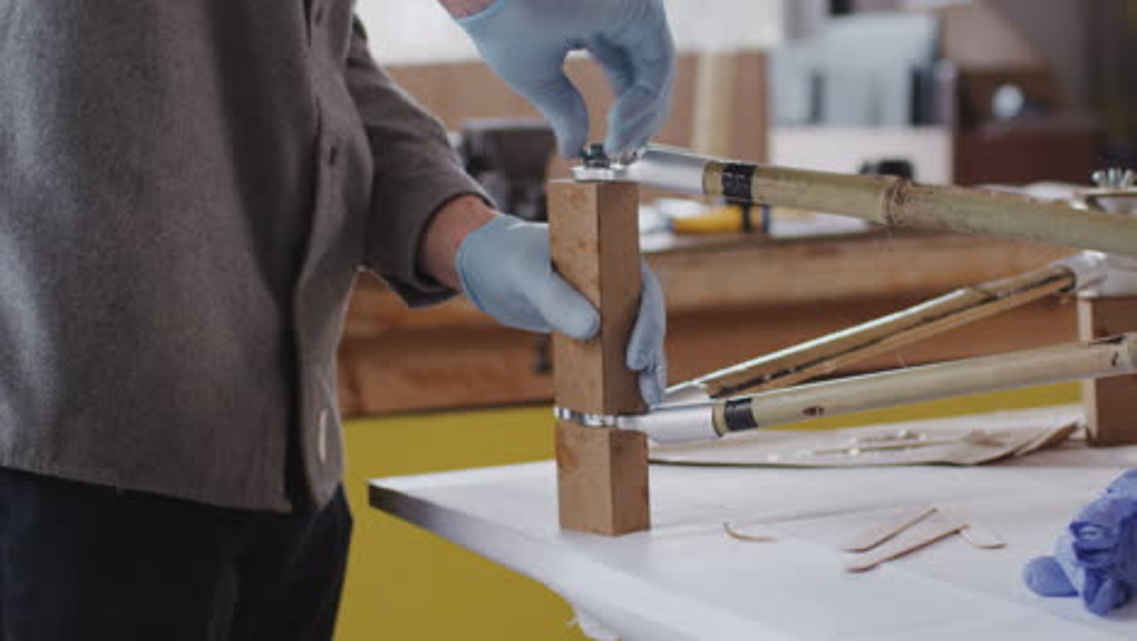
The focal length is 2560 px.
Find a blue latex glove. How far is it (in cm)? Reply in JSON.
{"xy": [552, 299], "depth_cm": 167.3}
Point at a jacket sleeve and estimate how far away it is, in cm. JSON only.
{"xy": [402, 176], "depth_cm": 189.1}
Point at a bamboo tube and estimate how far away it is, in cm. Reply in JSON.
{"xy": [875, 333], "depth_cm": 179.8}
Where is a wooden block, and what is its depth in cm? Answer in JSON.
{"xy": [598, 360], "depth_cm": 167.2}
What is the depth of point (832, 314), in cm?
272.7
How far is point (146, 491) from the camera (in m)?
1.668
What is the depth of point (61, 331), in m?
1.643
